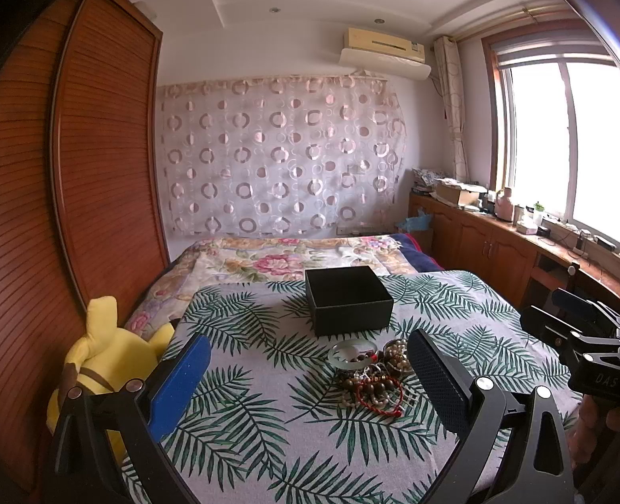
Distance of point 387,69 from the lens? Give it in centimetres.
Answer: Estimated at 178.3 centimetres.
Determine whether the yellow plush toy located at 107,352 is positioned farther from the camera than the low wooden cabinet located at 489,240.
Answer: no
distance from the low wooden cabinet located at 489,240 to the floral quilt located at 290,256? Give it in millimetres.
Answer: Around 1318 millimetres, point to point.
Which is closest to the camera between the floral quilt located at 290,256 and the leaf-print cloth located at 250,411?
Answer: The leaf-print cloth is nearer.
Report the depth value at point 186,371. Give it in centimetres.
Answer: 8.3 centimetres or so.
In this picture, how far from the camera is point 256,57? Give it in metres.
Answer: It's roughly 1.688 metres from the lens.
